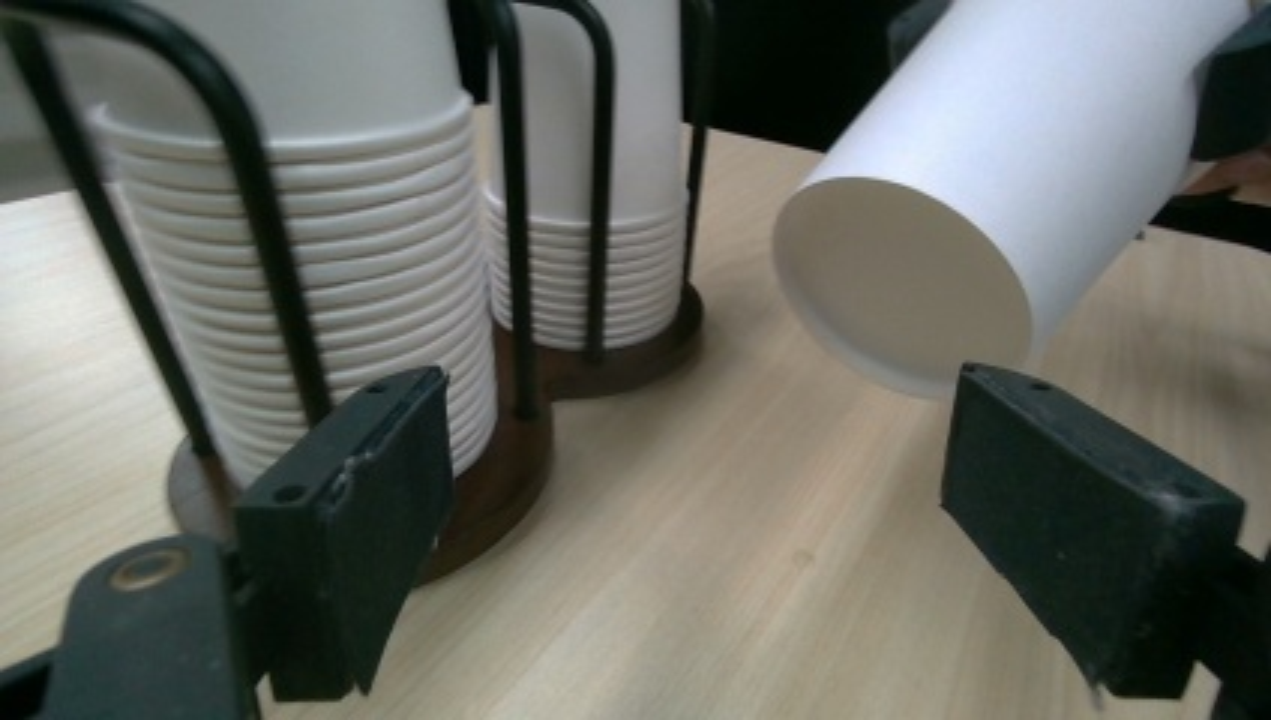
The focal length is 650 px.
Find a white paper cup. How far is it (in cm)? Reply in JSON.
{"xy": [1002, 166], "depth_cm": 10.9}
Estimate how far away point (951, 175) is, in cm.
10.9
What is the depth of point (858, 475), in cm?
20.7
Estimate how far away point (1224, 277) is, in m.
0.362
